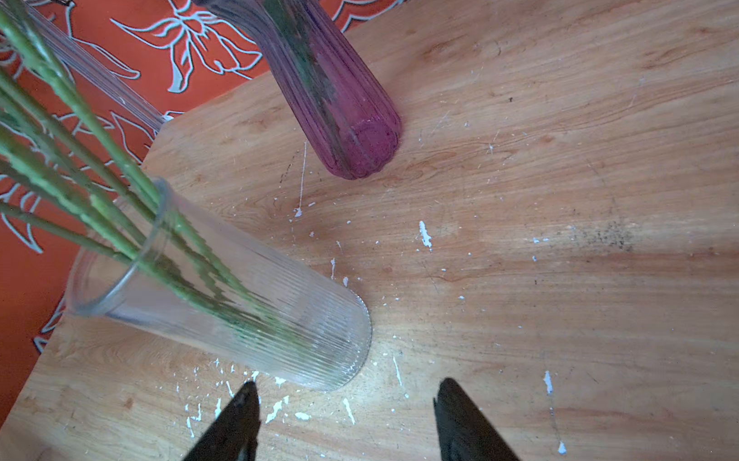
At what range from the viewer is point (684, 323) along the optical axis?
0.645ft

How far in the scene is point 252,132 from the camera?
54.2 centimetres

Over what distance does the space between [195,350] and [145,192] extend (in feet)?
0.960

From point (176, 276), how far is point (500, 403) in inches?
8.41

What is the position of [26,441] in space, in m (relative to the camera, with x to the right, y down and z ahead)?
(-0.518, 0.298, 0.438)

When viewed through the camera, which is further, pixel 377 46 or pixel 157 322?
pixel 377 46

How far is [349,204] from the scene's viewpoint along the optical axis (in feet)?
1.173

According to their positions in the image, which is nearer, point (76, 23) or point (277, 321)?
point (277, 321)

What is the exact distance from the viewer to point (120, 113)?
0.740m

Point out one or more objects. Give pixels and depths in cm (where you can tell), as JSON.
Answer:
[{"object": "clear ribbed vase", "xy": [254, 305]}, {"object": "tall clear vase", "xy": [98, 74]}, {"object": "purple vase", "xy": [334, 88], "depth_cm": 28.4}]

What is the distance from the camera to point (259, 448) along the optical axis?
27.6 cm

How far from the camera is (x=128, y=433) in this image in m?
0.354

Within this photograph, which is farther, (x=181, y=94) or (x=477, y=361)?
(x=181, y=94)

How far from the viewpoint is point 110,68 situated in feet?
2.294

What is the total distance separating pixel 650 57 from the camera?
27.6 centimetres

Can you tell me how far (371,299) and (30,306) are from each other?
0.738 metres

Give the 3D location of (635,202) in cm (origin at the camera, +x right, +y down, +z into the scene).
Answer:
(19.1, -1.9, 23.4)

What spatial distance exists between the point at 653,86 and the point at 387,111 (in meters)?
0.225
